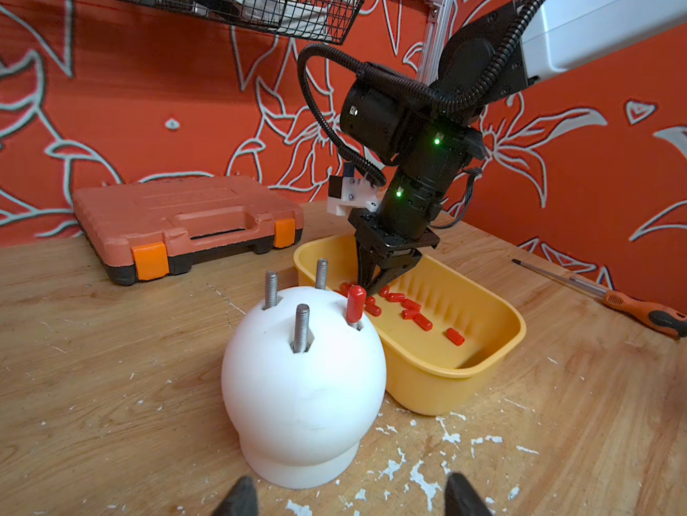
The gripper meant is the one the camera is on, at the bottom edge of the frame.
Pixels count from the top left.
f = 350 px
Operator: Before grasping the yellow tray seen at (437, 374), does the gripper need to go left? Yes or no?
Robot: No.
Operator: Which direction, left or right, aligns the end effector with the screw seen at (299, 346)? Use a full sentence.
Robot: To reach the screw seen at (299, 346), the hand has to go left.
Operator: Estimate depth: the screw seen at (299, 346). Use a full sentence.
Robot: From where the picture was taken, the screw seen at (299, 346) is about 20.4cm away.
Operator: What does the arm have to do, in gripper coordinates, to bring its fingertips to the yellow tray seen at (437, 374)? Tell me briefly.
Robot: It's 7.0cm right, 8.8cm down and 15.5cm forward in the gripper's frame.
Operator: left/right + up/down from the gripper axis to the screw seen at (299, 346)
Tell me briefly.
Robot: It's 2.9cm left and 2.9cm down in the gripper's frame.
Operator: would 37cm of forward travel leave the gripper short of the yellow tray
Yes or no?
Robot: No.
